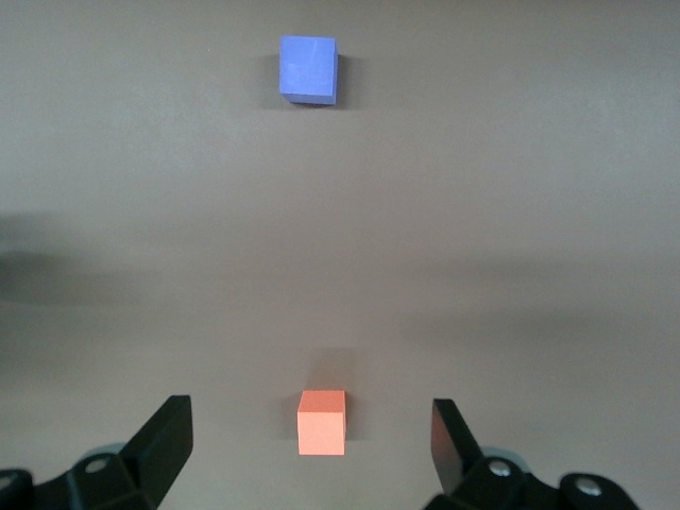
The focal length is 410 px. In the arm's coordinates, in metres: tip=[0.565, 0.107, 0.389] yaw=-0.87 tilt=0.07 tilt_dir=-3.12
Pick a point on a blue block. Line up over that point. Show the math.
Blue block: pixel (308, 71)
Where the gripper would land: (345, 250)
Offset right in the image: about -0.036 m
Offset up in the image: about 0.210 m
Image right, in the arm's axes = (cos(yaw), sin(yaw)) = (cos(-0.87), sin(-0.87)) = (0.645, -0.764)
Image up, in the arm's axes = (-sin(yaw), cos(yaw)) = (0.764, 0.645)
Move = offset right * image right + offset up * image up = -0.036 * (0.645, -0.764) + 0.210 * (0.764, 0.645) = (0.137, 0.163) m
Goal = tip + move = (0.565, 0.107) + (0.137, 0.163) = (0.702, 0.270) m
Distance to move = sqrt(0.137^2 + 0.163^2) = 0.213 m
Lined up already (within 0.02 m)? 0.213 >= 0.02, so no
